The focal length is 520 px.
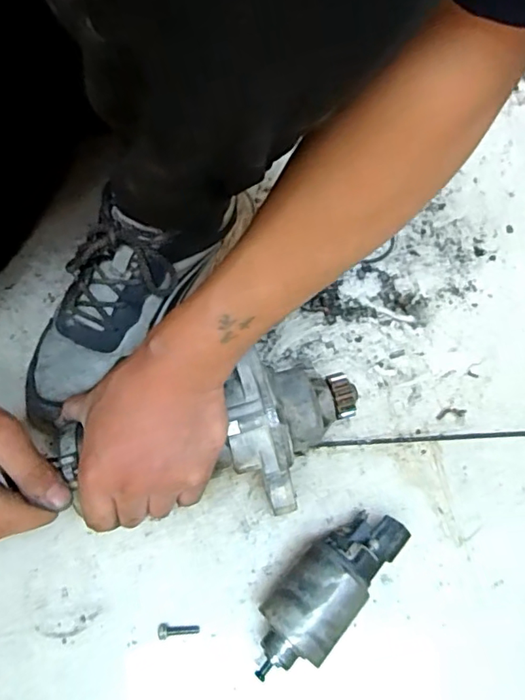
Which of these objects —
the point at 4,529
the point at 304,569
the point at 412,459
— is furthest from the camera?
the point at 412,459

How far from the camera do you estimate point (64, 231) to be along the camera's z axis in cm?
49.9

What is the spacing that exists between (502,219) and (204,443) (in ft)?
1.263

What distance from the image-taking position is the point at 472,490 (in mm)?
413

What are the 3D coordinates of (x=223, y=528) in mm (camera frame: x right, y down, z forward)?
(-30, 136, 396)

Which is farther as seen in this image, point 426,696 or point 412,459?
point 412,459

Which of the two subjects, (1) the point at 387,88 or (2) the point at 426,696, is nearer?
(1) the point at 387,88

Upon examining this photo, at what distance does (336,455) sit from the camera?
422 mm

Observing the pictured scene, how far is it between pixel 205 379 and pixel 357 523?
0.537ft

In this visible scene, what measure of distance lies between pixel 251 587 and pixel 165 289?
0.230 m

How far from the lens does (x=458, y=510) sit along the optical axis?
0.406 m

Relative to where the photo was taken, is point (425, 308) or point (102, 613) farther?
point (425, 308)

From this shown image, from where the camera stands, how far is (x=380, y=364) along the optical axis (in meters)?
0.453

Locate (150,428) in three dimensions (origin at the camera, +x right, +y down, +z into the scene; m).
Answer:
(-0.068, 0.047, 0.315)

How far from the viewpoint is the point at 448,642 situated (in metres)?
0.367

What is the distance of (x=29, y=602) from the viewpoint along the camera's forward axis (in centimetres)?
37.4

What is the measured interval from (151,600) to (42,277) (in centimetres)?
29.6

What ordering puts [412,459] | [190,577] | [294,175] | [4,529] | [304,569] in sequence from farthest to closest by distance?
[412,459] > [190,577] > [304,569] > [4,529] > [294,175]

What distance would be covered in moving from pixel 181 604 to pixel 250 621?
51 millimetres

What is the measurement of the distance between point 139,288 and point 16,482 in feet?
0.524

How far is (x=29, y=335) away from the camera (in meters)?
0.456

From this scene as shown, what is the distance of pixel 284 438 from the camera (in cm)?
35.0

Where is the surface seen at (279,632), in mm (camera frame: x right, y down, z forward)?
(11, 177, 326)
